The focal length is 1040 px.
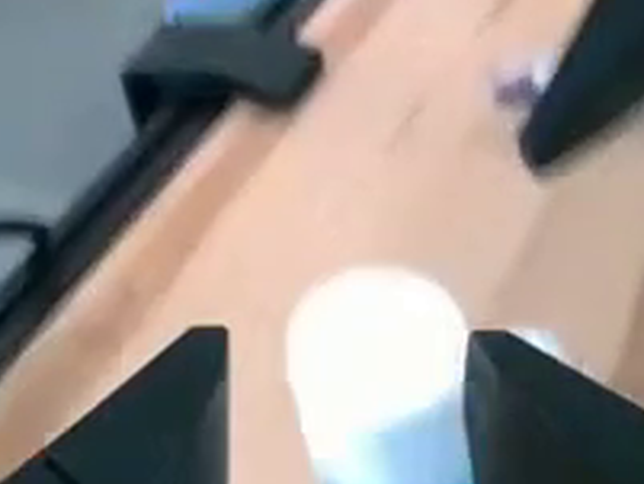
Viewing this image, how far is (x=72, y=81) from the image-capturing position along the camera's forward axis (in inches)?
70.07

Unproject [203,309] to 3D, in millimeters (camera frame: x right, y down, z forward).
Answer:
(-30, 16, 257)

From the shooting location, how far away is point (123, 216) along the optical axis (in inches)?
11.20

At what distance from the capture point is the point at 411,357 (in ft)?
0.415

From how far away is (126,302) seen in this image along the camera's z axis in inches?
10.31

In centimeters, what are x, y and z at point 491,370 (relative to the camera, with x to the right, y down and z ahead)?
(1.5, 1.2, 9.7)

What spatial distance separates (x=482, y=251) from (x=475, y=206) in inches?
0.61

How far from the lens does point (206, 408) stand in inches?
3.36

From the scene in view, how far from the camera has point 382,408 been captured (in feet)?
0.403

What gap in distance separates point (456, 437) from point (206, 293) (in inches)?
5.50

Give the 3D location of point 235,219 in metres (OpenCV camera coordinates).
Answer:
(-0.024, -0.006, 0.277)

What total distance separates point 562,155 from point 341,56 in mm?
178

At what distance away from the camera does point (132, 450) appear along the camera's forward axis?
0.248 ft

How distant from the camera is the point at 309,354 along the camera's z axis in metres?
0.129

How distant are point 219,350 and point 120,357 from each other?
0.512 ft

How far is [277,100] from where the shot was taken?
0.999 feet
